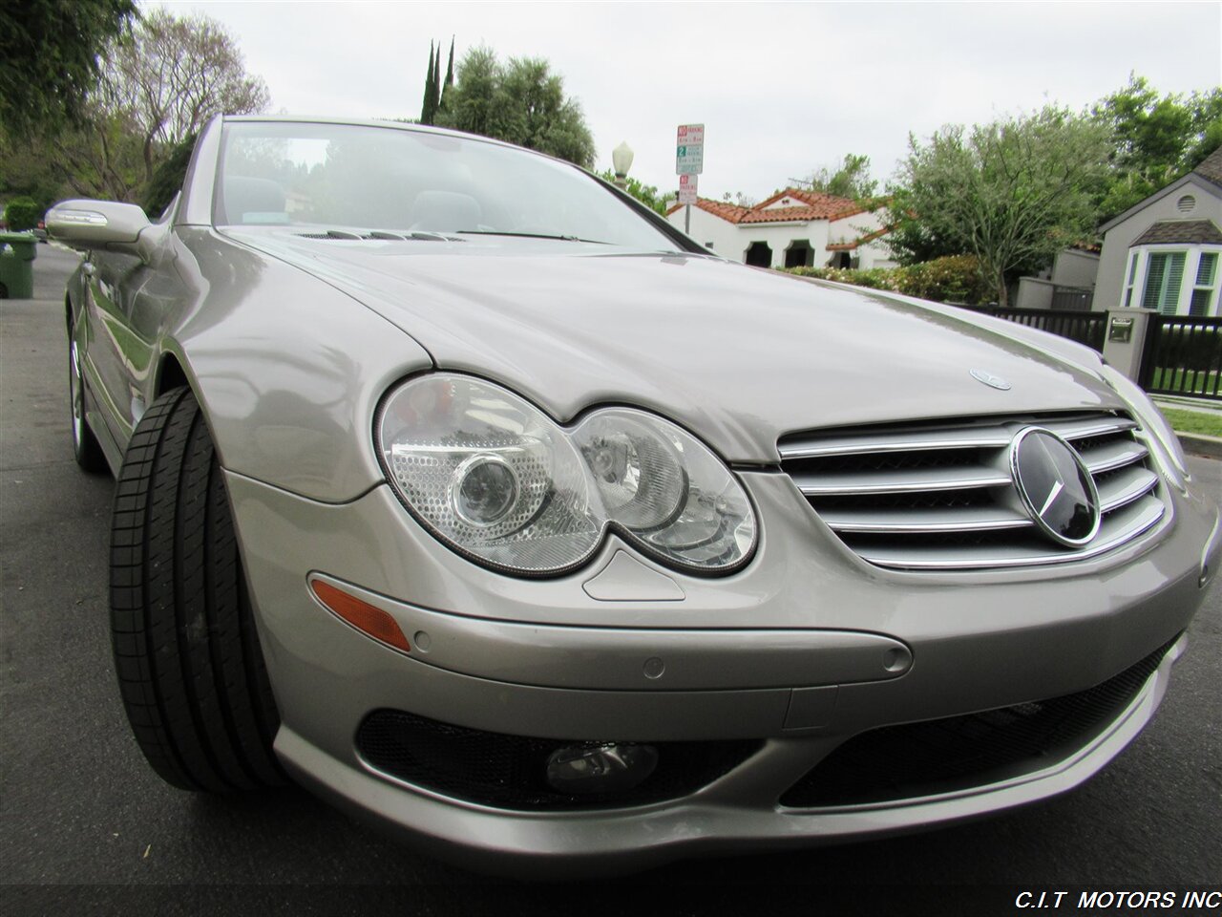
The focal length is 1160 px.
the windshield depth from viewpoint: 270 centimeters
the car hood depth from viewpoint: 178 centimeters
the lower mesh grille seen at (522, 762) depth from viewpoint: 144 centimeters
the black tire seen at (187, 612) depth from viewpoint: 164 centimeters
